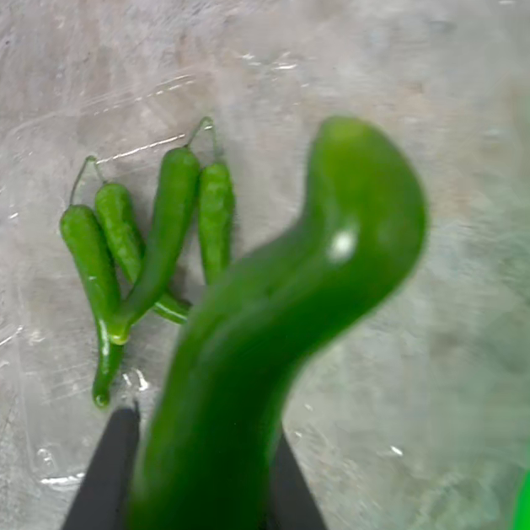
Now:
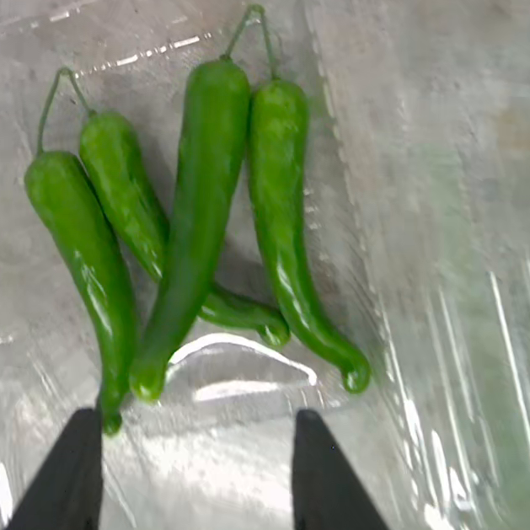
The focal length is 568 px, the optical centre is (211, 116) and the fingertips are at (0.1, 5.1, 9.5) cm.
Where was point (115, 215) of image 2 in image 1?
[112, 243]
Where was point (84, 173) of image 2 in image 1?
[95, 217]
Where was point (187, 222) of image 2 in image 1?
[154, 246]
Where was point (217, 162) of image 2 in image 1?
[176, 209]
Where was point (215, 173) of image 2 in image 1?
[174, 216]
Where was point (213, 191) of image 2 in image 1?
[172, 227]
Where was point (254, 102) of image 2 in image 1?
[201, 173]
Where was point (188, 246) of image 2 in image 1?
[153, 261]
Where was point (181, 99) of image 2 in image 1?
[157, 172]
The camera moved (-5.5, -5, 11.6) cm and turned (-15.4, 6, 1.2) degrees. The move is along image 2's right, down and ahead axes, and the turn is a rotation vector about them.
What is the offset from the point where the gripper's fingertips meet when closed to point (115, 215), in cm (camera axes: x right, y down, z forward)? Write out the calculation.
Match in image 1: (112, 243)
Lens distortion: small
Corrected for the turn = (112, 243) rotated by (15.4, -6, -1.2) degrees = (53, 92)
Shift in y = 92 − 215 = -123 px
Pixels from centre = 92 − 116 = -24 px
Depth = (focal length × move down − pixels from centre × move ahead) ÷ shift = (568 × (-5) − (-24) × 11.6) ÷ (-123) = (-2840 − (-278.4)) ÷ (-123) = -2561.6 ÷ (-123) = 20.8 cm
Right of the camera ≈ -3.5 cm
Down from the camera ≈ 3.4 cm
From the fingertips = (right, down, depth) − fingertips = (-3.5, 3.4, 20.8) − (0.1, 5.1, 9.5) = (-3.6, -1.7, 11.3) cm
Would closing now pinch that exact spot? no
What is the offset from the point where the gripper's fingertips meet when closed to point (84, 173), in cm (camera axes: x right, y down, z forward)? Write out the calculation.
Match in image 1: (95, 217)
Lens distortion: small
Corrected for the turn = (95, 217) rotated by (15.4, -6, -1.2) degrees = (34, 67)
Shift in y = 67 − 173 = -106 px
Pixels from centre = 67 − 116 = -49 px
Depth = (focal length × move down − pixels from centre × move ahead) ÷ shift = (568 × (-5) − (-49) × 11.6) ÷ (-106) = (-2840 − (-568.4)) ÷ (-106) = -2271.6 ÷ (-106) = 21.4 cm
Right of the camera = (x − centre x) × depth ÷ focal length = (84 − 211) × 21.4 ÷ 568 = -4.8 cm
Down from the camera = (y − centre y) × depth ÷ focal length = (173 − 116) × 21.4 ÷ 568 = 2.1 cm
From the fingertips = (right, down, depth) − fingertips = (-4.8, 2.1, 21.4) − (0.1, 5.1, 9.5) = (-4.9, -3.0, 11.9) cm
Would closing now pinch that exact spot? no
